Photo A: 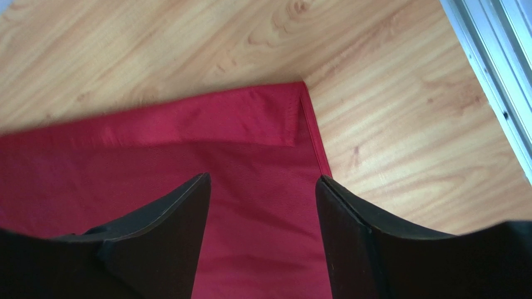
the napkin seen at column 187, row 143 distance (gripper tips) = 4.9 inches.
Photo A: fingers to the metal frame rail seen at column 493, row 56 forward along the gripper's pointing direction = 3.7 inches.
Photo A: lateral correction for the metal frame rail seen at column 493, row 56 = Right.
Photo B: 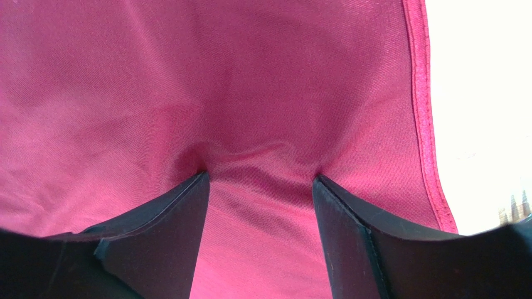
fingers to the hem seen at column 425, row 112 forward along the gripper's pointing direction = 0.5 inches.
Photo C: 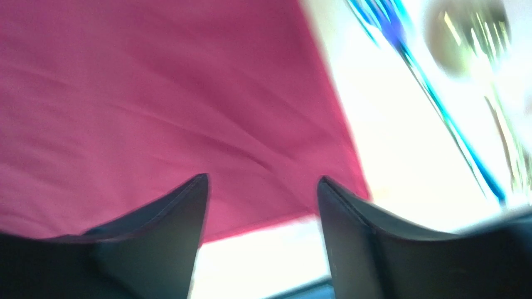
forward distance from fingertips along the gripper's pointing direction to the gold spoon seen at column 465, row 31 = 2.8 inches.
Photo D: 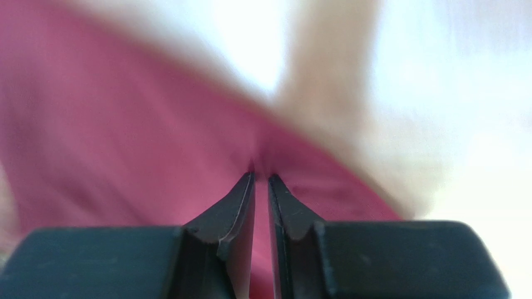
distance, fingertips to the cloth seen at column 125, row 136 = 3.4 inches.
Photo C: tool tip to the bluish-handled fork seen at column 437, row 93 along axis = 2.3 inches.
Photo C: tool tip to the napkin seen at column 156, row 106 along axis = 3.2 inches.
